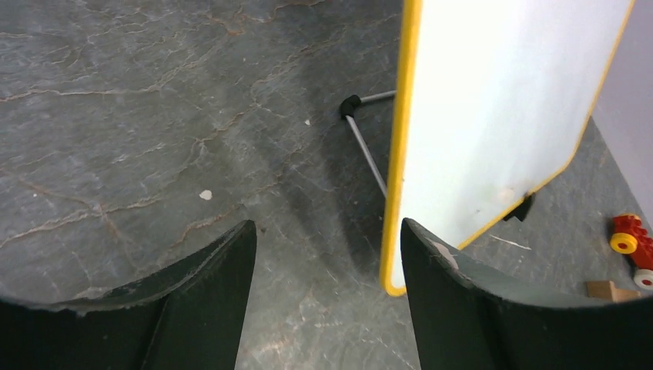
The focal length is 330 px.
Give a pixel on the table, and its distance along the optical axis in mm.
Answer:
(493, 108), 217 mm

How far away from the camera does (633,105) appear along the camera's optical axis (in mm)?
550

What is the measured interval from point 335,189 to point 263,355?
0.407ft

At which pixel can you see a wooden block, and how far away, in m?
[608,290], 0.390 m

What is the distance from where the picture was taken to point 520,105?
9.60 inches

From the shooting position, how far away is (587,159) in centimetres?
50.8

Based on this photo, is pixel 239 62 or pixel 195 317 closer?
pixel 195 317

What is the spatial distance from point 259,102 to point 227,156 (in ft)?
0.169

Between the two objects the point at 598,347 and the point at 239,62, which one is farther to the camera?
the point at 239,62

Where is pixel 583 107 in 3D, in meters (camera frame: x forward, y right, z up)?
(0.353, 0.270, 0.084)

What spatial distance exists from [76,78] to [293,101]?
5.44 inches

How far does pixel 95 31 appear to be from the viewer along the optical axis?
204 millimetres

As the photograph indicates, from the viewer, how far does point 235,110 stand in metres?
0.235

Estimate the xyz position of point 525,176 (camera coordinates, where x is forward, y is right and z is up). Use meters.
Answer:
(0.316, 0.185, 0.009)

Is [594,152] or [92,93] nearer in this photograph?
[92,93]

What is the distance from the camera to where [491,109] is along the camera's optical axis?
21.7cm

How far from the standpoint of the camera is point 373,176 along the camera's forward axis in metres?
0.282

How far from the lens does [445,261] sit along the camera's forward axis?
0.316 ft

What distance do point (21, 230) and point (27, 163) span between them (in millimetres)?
35
